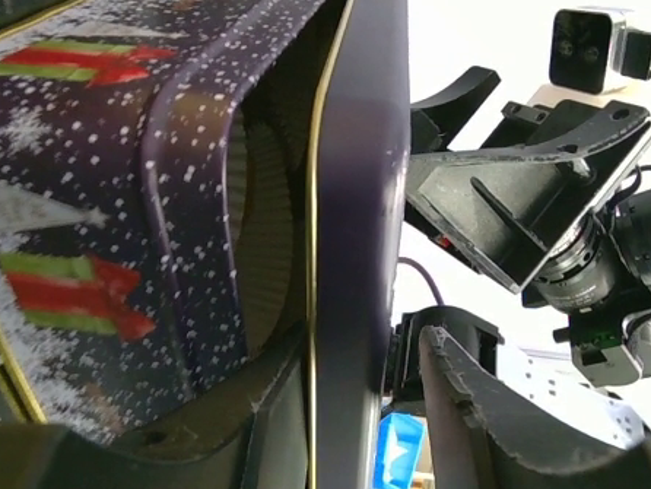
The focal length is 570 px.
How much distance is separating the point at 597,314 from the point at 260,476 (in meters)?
0.330

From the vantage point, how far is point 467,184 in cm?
23.1

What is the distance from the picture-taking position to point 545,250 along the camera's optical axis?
9.66 inches

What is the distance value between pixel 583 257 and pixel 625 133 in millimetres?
96

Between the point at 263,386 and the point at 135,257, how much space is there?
0.031m

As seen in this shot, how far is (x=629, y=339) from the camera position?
34.9 cm

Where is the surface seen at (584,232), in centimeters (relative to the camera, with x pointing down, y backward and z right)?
(-0.7, -30.5, 14.4)

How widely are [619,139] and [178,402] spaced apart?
212 millimetres

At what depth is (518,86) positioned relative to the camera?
2.128ft

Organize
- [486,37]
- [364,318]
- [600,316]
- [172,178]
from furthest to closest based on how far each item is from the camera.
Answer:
[486,37] → [600,316] → [364,318] → [172,178]

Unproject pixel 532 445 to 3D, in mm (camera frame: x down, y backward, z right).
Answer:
(26, -70, 27)

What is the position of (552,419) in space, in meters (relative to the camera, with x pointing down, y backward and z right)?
(0.027, -0.084, 0.035)

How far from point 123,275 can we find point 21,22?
0.061 m

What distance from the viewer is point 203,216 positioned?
0.094 meters

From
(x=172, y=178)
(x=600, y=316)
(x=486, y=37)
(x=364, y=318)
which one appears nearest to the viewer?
(x=172, y=178)

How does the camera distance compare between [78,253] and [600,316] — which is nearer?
[78,253]

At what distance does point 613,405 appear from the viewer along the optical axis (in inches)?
19.74

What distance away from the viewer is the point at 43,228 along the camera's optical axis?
0.330ft

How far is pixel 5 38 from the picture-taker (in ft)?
0.375

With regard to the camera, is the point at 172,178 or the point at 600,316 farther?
the point at 600,316

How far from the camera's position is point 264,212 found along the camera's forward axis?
0.730 ft

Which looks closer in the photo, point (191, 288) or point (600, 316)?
point (191, 288)
